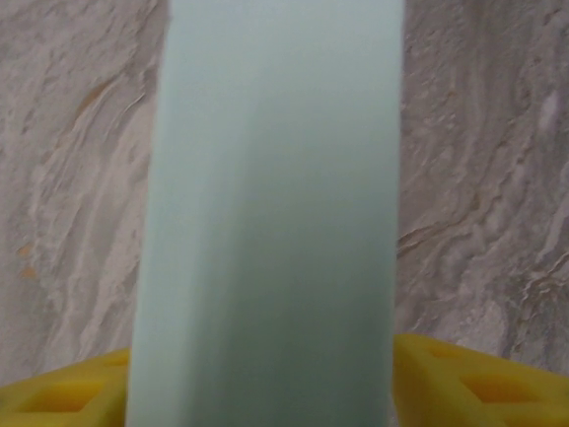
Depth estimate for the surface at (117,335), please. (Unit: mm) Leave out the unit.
135

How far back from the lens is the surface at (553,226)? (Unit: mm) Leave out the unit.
254

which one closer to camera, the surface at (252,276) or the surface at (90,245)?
surface at (252,276)

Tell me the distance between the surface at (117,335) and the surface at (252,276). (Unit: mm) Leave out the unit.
98

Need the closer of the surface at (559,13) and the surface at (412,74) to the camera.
surface at (412,74)

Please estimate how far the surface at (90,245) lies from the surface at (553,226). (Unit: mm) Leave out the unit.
273

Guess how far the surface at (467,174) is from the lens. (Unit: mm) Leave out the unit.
220

